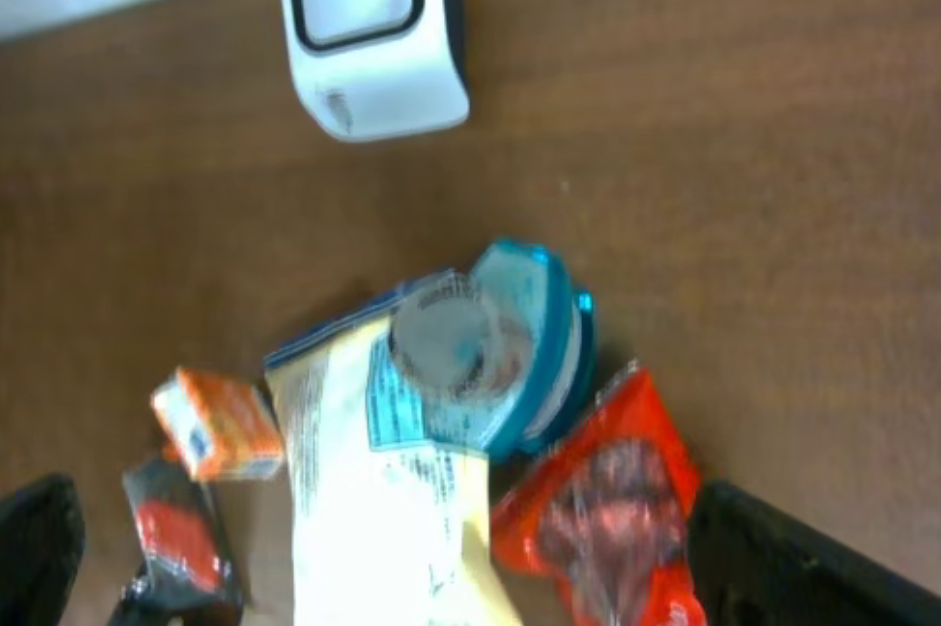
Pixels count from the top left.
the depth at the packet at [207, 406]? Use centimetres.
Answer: 31.3 cm
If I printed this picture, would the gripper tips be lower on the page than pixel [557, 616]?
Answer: no
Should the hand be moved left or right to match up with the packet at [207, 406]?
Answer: left
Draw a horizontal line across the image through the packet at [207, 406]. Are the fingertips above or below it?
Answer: below
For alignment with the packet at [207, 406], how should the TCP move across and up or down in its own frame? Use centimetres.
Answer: left 8.8 cm; down 11.7 cm
